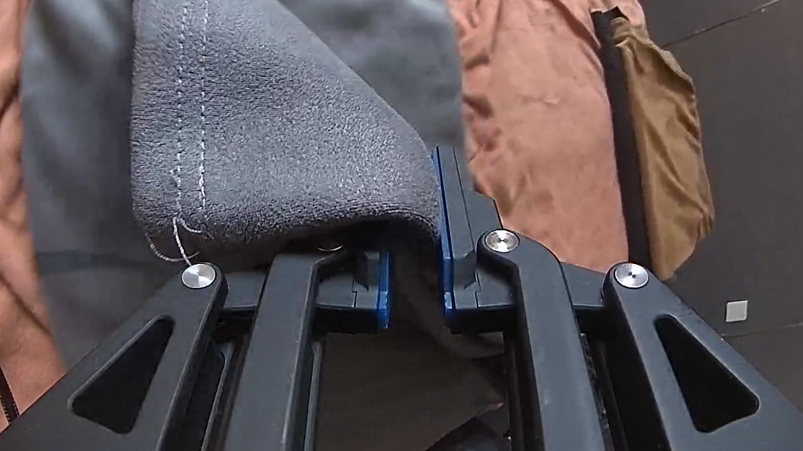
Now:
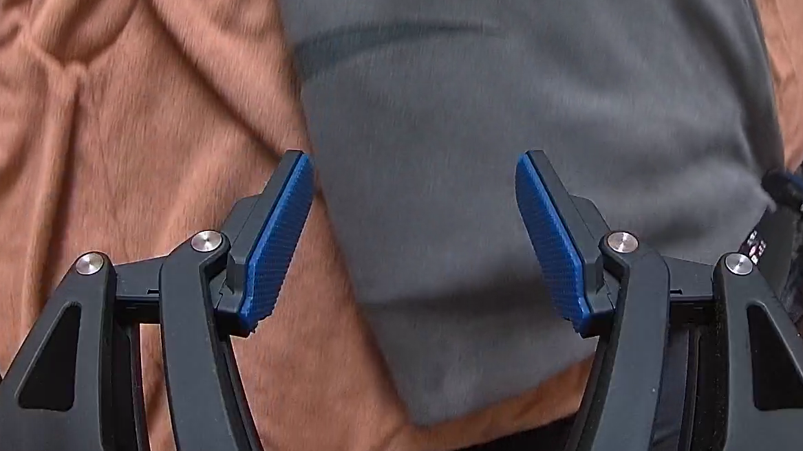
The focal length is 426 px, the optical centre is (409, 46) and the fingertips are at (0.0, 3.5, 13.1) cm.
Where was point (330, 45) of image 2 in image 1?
[53, 260]
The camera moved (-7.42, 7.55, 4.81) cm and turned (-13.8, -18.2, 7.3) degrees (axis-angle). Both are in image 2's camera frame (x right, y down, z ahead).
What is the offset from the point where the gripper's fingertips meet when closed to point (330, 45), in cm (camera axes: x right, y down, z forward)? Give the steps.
Same point in image 1: (53, 260)
Lens distortion: too large to triangulate
Depth by eye ≈ 13.9 cm
Right of the camera = (x − centre x) × depth / focal length = (330 − 409) × 13.9 / 426 = -2.6 cm
Down from the camera = (y − centre y) × depth / focal length = (45 − 46) × 13.9 / 426 = 0.0 cm
From the fingertips = (right, down, depth) − fingertips = (-2.6, 0.0, 13.9) − (0.0, 3.5, 13.1) = (-2.6, -3.5, 0.8) cm
Between the fingers? no
